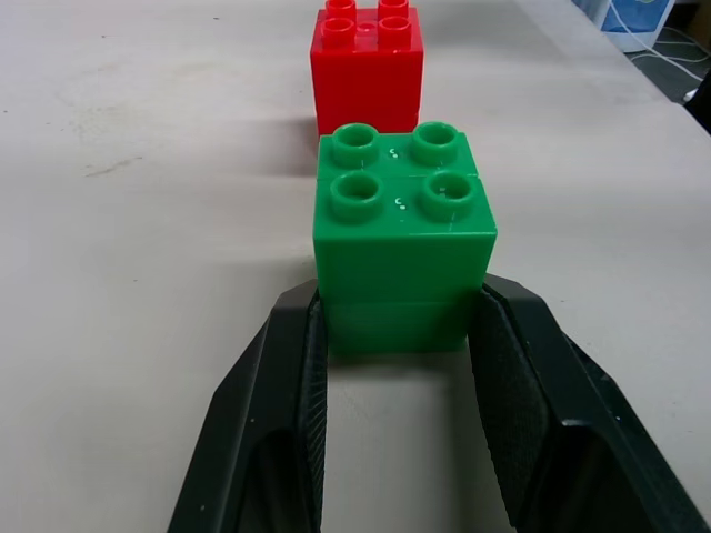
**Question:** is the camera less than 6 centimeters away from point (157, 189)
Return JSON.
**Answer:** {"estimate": false}

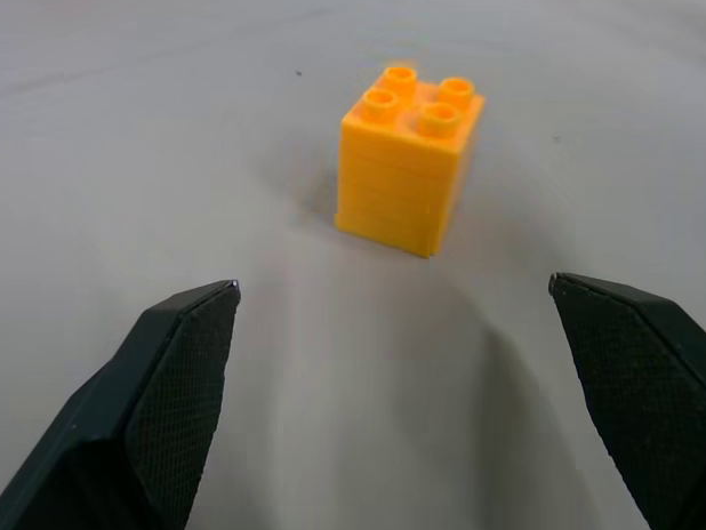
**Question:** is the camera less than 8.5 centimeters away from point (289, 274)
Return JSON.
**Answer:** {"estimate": false}

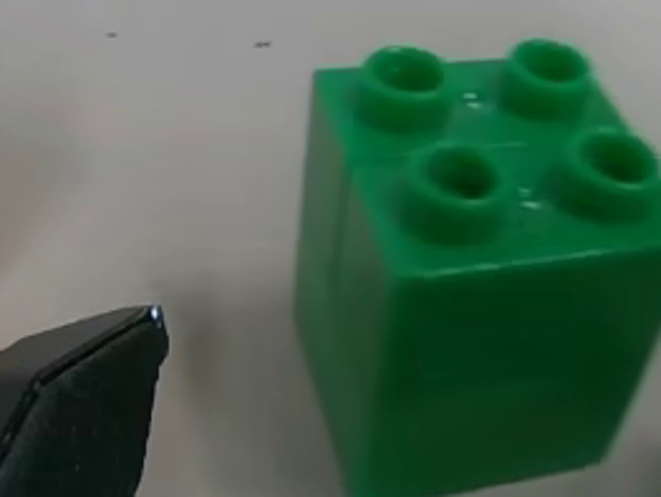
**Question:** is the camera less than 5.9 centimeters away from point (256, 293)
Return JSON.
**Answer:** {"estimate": false}

